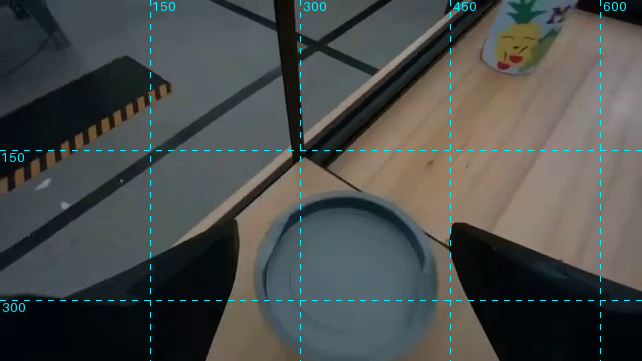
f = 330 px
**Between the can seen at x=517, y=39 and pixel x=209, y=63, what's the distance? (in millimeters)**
1734

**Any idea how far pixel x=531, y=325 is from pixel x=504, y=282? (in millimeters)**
11

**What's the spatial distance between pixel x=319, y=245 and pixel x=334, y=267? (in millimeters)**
12

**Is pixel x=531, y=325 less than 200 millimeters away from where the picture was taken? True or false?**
True

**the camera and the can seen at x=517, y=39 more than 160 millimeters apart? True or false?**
True

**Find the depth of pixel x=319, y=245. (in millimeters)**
147

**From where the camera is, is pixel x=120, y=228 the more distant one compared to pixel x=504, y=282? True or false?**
True

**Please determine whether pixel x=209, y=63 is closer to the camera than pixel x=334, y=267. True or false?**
False

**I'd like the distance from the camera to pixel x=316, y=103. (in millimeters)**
1532

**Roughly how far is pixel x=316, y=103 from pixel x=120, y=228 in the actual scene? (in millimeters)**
956

